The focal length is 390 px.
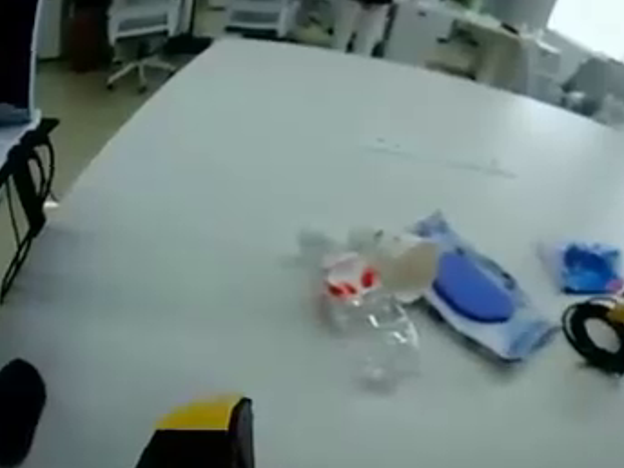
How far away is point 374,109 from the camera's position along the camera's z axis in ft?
2.537

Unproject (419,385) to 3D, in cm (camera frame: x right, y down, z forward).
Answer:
(9.1, 13.9, 32.2)

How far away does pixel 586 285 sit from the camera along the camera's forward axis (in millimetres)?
423

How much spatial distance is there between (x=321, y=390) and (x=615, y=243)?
0.576 meters

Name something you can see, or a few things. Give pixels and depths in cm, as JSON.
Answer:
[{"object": "bottle", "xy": [365, 316], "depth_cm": 32.7}]

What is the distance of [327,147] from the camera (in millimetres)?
626

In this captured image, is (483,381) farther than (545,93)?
No

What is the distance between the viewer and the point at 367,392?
315 millimetres

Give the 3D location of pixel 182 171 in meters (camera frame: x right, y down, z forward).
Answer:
(-0.195, -0.087, 0.535)

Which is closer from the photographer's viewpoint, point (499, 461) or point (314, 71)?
point (499, 461)

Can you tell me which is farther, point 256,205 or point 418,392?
point 256,205

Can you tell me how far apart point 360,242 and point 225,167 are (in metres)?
0.260

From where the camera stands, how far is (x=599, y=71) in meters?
1.977

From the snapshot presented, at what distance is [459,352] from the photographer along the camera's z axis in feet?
1.147

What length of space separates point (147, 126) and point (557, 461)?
2.446 ft

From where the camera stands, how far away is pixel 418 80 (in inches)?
39.06

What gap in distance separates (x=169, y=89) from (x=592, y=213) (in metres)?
0.904

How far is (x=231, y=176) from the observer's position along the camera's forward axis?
0.537 metres
